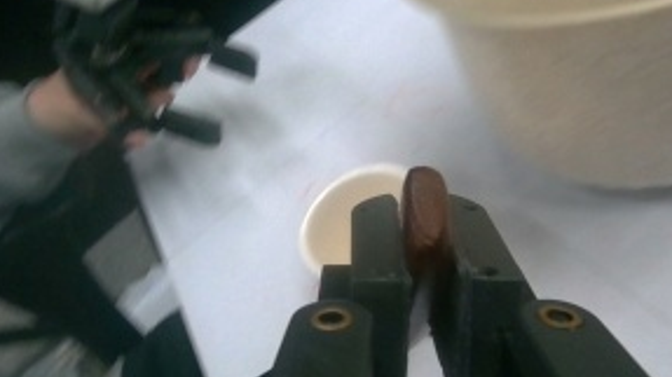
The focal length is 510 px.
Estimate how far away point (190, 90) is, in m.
0.53
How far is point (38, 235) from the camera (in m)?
0.45
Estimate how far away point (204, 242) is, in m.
0.38
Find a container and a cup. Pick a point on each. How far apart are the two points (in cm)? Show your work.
Container: pixel (647, 57), depth ≈ 17.4 cm
Cup: pixel (336, 218), depth ≈ 25.8 cm
Gap across the image ≈ 12.6 cm
Depth gap = 25.8 − 17.4 = 8.4 cm
Straight-line distance = √(gap across the image² + depth gap²) = √(12.6² + 8.4²) = 15.1 cm
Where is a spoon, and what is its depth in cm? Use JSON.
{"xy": [424, 214], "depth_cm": 9.1}
